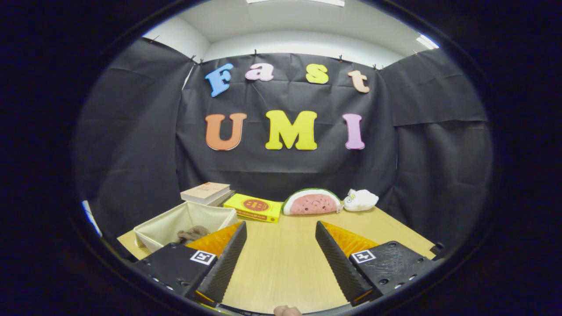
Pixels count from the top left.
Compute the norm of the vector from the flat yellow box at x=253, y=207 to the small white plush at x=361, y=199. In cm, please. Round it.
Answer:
Straight line: 53 cm.
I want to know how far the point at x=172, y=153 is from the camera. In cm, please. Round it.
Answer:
I'd say 87 cm.
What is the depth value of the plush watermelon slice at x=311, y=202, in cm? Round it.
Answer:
Its depth is about 63 cm.
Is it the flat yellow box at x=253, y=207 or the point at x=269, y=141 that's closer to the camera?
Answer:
It's the flat yellow box at x=253, y=207.
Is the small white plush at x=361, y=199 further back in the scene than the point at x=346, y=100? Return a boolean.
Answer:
false
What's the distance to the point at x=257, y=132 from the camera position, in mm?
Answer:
978 mm, roughly.
